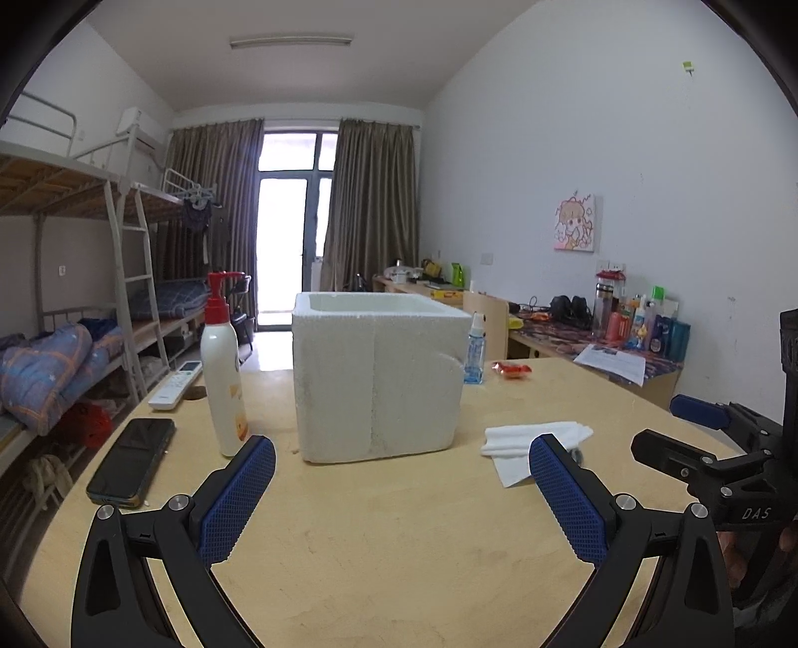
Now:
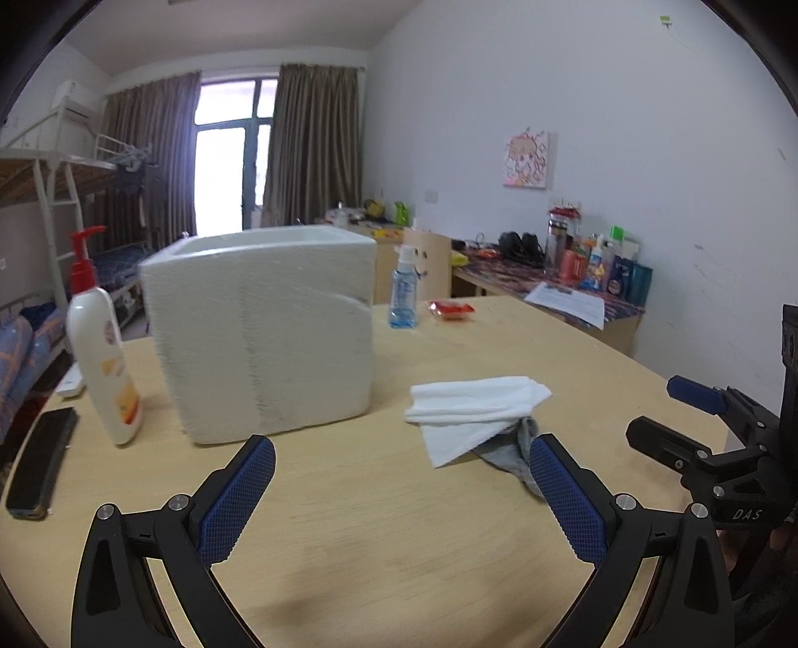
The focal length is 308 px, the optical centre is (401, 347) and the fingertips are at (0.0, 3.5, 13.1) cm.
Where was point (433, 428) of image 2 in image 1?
[502, 459]
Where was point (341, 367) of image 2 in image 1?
[437, 410]
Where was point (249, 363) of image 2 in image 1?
[372, 401]
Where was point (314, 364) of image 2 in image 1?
[419, 406]
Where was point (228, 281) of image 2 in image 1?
[366, 337]
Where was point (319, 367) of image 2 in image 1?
[421, 408]
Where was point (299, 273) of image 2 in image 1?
[417, 337]
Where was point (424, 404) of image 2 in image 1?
[495, 441]
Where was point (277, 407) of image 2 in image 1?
[384, 438]
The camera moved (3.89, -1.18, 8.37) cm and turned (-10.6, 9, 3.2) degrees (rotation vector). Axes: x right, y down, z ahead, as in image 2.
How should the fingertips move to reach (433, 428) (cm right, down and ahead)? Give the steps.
Same point in image 1: (502, 459)
Lens distortion: too large to triangulate
Depth by eye ≈ 26.8 cm
Right of the camera ≈ 2.8 cm
Down from the camera ≈ 7.3 cm
Offset = (right, down, depth) - fingertips = (2.8, 7.3, 26.8) - (0.0, 3.5, 13.1) = (2.8, 3.8, 13.7) cm
Between the fingers? no
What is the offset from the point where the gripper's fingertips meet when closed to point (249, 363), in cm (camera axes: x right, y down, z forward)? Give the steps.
Same point in image 1: (372, 401)
Lens distortion: too large to triangulate
Depth by eye ≈ 21.0 cm
Right of the camera ≈ -11.4 cm
Down from the camera ≈ 1.2 cm
Offset = (right, down, depth) - fingertips = (-11.4, 1.2, 21.0) - (0.0, 3.5, 13.1) = (-11.4, -2.3, 7.9) cm
Between the fingers? no
